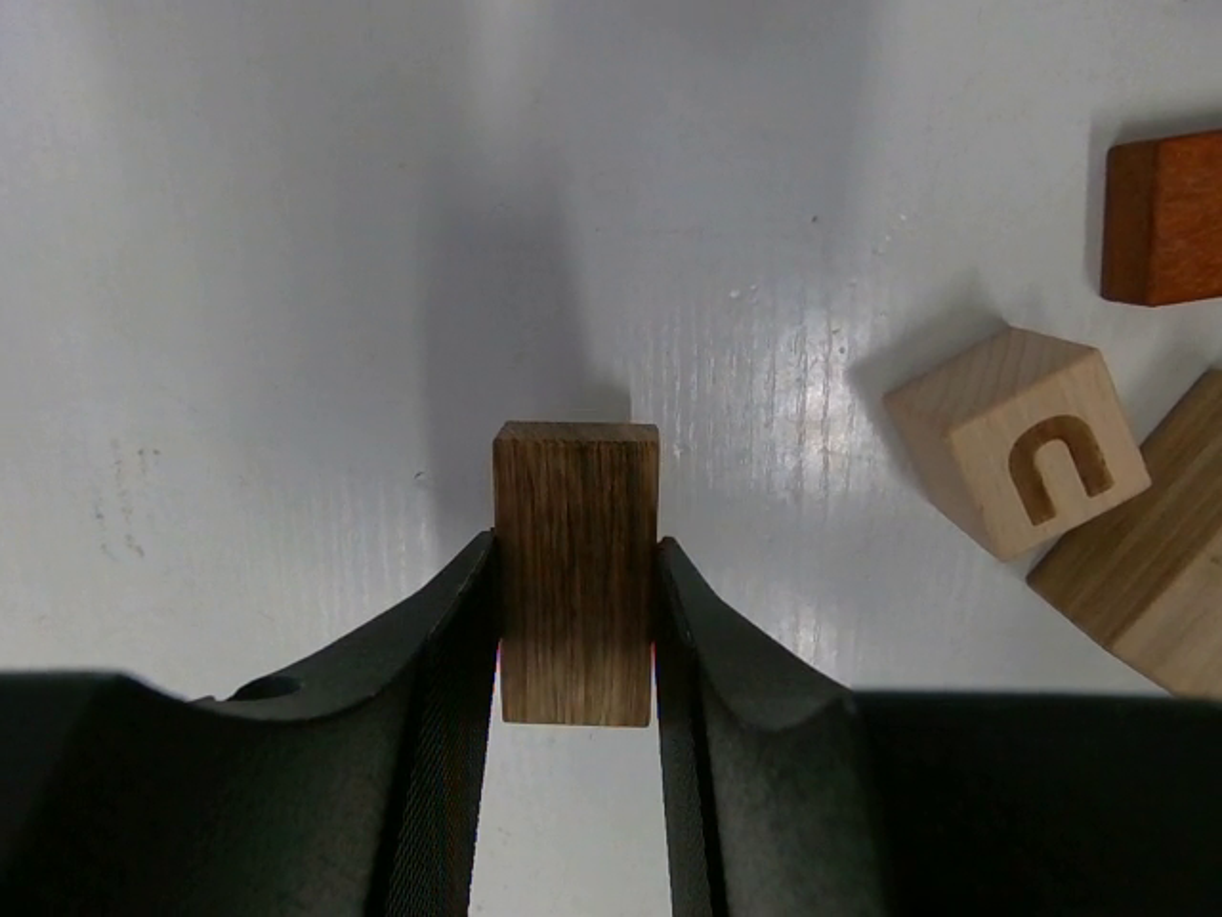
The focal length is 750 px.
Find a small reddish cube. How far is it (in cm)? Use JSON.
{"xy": [1165, 216], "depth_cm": 13.3}
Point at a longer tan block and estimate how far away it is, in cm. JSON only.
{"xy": [1146, 574], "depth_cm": 14.3}
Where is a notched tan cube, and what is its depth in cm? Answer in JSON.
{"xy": [1016, 465], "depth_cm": 13.2}
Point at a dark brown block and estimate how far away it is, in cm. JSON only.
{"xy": [575, 501], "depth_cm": 13.5}
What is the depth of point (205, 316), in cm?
14.9
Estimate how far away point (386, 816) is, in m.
0.069
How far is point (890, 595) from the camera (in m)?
0.170
